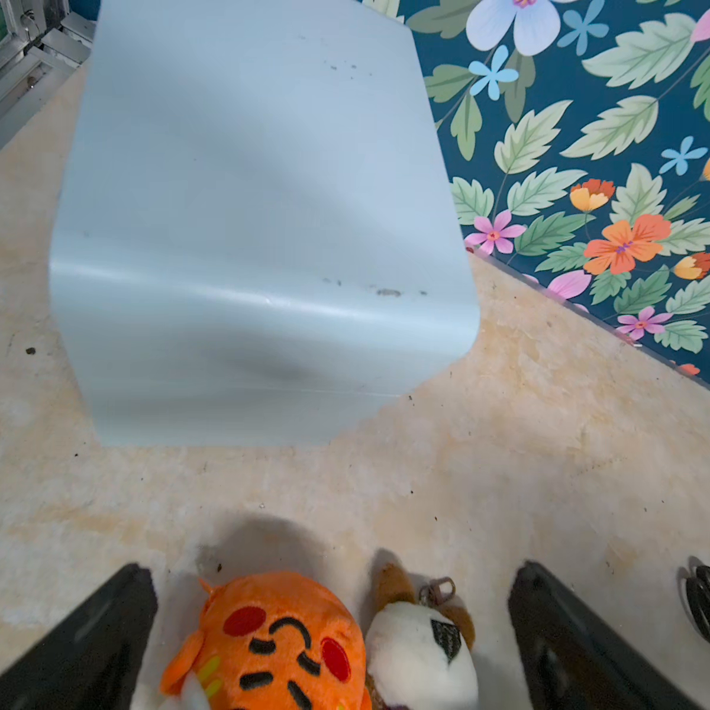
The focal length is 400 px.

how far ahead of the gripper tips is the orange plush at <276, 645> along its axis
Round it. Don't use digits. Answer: Four centimetres
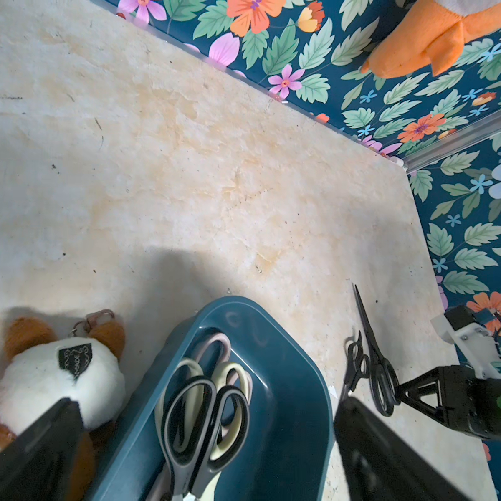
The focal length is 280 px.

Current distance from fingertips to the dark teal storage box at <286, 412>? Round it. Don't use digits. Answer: Twenty centimetres
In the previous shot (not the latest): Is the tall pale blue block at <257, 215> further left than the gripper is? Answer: Yep
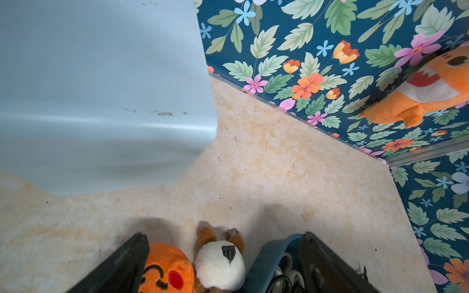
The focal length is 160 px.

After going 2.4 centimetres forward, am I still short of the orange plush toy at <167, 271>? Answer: Yep
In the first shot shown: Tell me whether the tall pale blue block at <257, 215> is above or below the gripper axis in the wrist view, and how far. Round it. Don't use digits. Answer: Up: seven centimetres
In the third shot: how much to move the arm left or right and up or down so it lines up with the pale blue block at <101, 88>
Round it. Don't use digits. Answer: Left: seven centimetres; up: seven centimetres
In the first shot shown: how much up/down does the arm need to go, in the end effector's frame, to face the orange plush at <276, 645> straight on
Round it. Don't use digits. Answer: Down: ten centimetres
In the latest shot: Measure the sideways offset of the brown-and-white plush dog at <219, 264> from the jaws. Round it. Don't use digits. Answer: Left: one centimetre
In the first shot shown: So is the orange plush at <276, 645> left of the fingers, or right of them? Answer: Left
